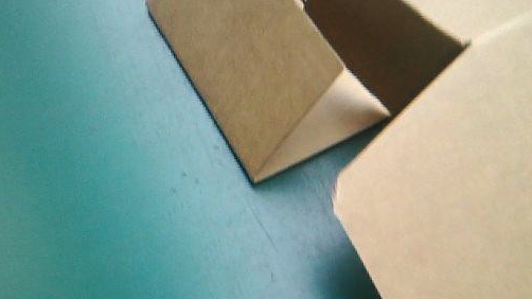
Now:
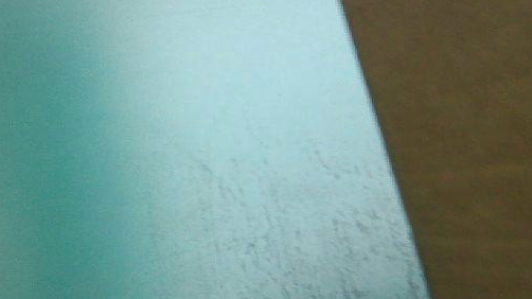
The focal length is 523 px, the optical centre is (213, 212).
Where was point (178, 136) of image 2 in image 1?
out of view
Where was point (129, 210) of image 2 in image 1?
[77, 34]
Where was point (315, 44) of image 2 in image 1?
out of view
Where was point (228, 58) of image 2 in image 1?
out of view
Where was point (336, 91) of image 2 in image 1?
out of view
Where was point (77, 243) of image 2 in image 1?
[32, 77]
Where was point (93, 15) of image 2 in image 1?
out of view
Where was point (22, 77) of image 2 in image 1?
out of view
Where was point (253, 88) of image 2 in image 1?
out of view
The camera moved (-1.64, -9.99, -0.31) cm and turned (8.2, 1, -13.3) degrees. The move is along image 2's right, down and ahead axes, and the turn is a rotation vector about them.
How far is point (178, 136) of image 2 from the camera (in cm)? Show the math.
Match in image 1: out of view, so can't triangulate
Estimated depth ≈ 47.0 cm
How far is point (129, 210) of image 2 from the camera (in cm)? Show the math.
Match in image 1: (77, 34)
Lens distortion: small
With the camera's turn undone = (77, 34) rotated by (-8.2, -1, 13.3) degrees = (108, 87)
Disparity in y = 87 - 210 = -123 px
Pixels from centre = 87 - 212 = -125 px
Depth = (focal length * move down - pixels from centre * move ahead) / disparity = (523 * (-9.99) - (-125) * (-0.31)) / (-123) = (-5224.77 - 38.75) / (-123) = -5263.52 / (-123) = 42.8 cm
